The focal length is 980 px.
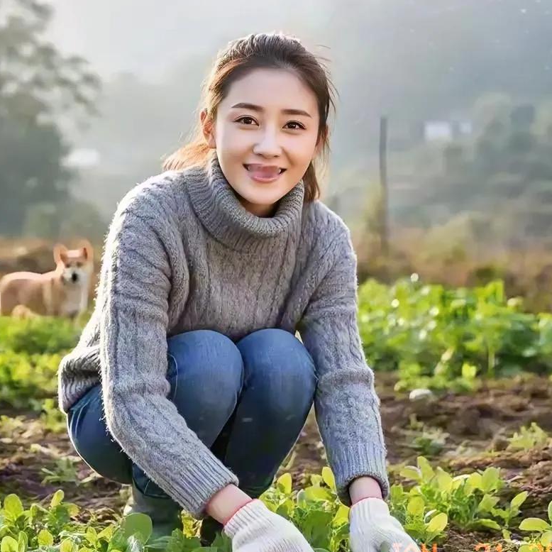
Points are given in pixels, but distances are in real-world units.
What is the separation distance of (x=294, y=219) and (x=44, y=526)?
0.74 meters

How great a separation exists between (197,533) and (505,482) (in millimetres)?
704

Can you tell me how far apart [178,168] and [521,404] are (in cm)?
170

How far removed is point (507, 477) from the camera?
2.29 m

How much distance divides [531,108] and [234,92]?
4395 millimetres

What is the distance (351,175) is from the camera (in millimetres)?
6057

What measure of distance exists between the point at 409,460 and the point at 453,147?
3602 mm

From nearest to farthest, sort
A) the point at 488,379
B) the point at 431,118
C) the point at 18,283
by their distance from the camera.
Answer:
the point at 488,379, the point at 18,283, the point at 431,118

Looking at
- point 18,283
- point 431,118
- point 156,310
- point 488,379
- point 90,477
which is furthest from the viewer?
point 431,118

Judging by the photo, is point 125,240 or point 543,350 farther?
point 543,350

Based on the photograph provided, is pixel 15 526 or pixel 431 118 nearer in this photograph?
pixel 15 526

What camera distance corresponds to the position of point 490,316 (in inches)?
155

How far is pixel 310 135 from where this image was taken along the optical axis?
5.85 ft

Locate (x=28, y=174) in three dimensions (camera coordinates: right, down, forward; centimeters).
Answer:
(-154, -63, 612)

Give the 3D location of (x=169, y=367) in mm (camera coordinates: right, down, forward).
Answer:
(-186, 162, 1734)

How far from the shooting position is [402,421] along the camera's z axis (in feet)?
9.99

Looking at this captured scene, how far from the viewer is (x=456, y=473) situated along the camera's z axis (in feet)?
7.85

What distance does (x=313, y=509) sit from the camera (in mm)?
1766

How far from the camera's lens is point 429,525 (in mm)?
1742

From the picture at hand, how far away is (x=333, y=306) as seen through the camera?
6.15ft

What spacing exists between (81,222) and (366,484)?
4.71 meters

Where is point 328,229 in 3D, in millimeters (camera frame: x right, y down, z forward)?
(104, -91, 1929)

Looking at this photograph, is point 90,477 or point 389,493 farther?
point 90,477
